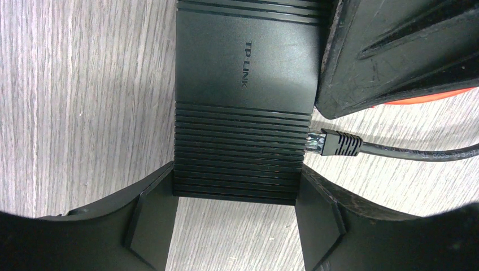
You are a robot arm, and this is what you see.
1. What is the distance that the fingertips are from the black plug located at (335, 142)? No need to be exact.
Estimated at 6cm.
2. Is the black switch located at (243, 84) within a radius of 9cm around the gripper fingertips? Yes or no?
yes
